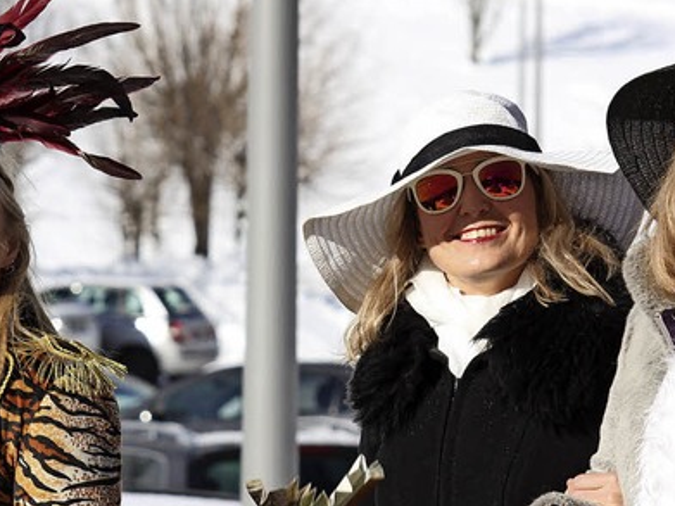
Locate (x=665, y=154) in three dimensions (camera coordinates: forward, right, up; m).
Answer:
(3.52, 0.57, 0.17)

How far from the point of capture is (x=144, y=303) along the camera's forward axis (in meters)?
24.7

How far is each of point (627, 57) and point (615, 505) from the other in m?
56.5

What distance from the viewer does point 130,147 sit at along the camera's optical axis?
42182mm

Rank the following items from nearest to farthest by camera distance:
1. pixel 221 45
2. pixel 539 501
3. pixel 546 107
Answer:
1. pixel 539 501
2. pixel 221 45
3. pixel 546 107

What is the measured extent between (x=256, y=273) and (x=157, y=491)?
200cm

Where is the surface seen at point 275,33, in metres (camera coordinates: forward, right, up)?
(5.73, -0.18, 0.63)

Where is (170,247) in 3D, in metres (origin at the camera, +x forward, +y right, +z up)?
(45.07, -3.76, 0.12)

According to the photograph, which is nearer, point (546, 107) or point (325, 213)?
point (325, 213)

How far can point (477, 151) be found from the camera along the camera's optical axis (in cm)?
398

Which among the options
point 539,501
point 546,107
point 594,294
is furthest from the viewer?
point 546,107

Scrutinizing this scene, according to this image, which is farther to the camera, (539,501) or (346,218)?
(346,218)

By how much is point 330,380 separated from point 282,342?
9131 millimetres

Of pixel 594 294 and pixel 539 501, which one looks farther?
pixel 594 294

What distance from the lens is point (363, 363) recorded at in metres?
4.12

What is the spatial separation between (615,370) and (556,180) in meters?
0.45

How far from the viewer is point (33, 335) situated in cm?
358

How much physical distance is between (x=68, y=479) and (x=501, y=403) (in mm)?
935

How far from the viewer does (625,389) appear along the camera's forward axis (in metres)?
3.39

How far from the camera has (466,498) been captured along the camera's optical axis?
3848 millimetres

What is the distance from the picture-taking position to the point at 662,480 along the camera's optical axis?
3158mm

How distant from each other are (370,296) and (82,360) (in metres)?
0.90

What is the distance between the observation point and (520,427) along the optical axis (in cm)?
385
